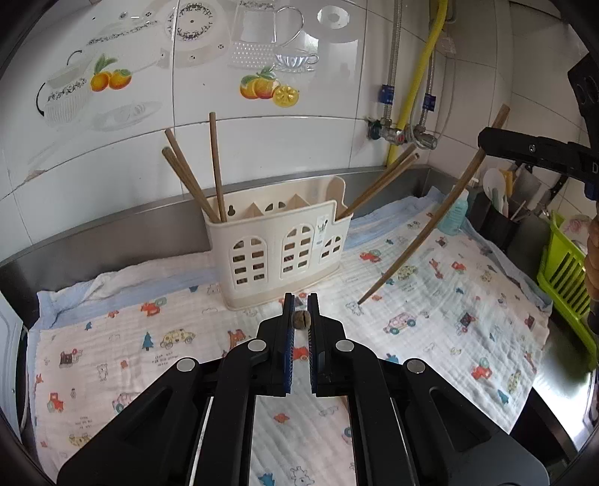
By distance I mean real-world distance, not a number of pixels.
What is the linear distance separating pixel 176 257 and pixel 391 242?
1.340 ft

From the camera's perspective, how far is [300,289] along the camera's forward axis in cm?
33.6

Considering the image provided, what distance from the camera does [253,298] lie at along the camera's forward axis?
300mm

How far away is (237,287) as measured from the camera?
277 millimetres

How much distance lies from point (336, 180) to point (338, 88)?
0.19 m

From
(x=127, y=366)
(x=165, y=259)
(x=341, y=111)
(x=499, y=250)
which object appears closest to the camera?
(x=127, y=366)

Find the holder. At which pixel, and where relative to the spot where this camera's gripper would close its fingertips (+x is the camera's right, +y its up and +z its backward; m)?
(279,243), offset (-0.026, 0.033, -0.131)

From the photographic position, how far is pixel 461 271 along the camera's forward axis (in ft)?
1.27

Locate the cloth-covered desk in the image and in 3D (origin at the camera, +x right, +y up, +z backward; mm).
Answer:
(431, 299), at (213, -96, -332)

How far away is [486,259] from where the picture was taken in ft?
1.40

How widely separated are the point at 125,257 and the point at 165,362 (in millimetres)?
186

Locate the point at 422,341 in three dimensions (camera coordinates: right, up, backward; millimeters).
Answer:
(168, -139, -269)

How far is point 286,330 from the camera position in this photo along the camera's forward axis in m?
0.09

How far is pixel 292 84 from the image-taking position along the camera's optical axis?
0.31 m

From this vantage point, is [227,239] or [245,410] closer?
[245,410]

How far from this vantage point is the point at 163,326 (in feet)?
0.84

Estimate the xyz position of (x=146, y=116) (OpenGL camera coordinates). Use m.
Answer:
(-0.214, 0.173, -0.228)

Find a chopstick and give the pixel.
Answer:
(300,319)

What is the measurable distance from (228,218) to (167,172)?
134mm

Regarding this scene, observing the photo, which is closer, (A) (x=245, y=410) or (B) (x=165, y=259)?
(A) (x=245, y=410)
